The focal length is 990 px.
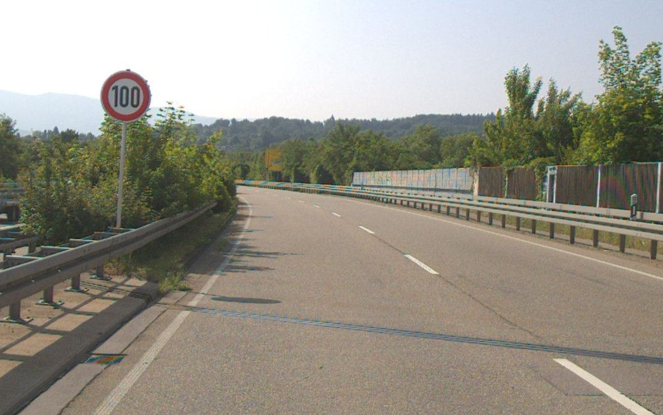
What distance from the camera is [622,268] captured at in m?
17.9

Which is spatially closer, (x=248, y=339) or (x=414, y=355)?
(x=414, y=355)

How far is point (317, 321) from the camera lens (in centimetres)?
1128

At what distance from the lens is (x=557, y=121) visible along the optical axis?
140 ft

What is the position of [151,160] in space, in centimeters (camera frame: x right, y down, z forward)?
(-342, -84, 1879)

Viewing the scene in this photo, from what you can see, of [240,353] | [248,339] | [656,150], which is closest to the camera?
[240,353]

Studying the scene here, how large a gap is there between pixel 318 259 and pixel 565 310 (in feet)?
25.8

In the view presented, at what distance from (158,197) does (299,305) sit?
661cm

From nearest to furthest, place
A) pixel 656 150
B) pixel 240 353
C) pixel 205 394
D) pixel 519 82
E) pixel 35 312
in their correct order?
pixel 205 394 → pixel 240 353 → pixel 35 312 → pixel 656 150 → pixel 519 82

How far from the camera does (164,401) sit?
23.2 ft

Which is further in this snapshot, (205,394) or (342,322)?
(342,322)

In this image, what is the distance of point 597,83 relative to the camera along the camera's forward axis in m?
31.4

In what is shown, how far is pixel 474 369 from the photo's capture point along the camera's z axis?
8.42 meters

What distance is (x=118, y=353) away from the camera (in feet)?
29.2

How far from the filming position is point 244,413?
6714mm

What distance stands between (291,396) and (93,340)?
8.96 feet

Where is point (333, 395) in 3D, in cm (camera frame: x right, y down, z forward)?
(1, 130, 727)

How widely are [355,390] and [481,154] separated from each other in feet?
143

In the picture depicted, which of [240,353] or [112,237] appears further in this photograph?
[112,237]

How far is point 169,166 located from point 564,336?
11.7m

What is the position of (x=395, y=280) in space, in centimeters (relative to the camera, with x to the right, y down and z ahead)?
(102, 111, 1595)

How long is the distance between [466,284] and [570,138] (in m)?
28.9

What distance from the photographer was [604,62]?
3164 centimetres
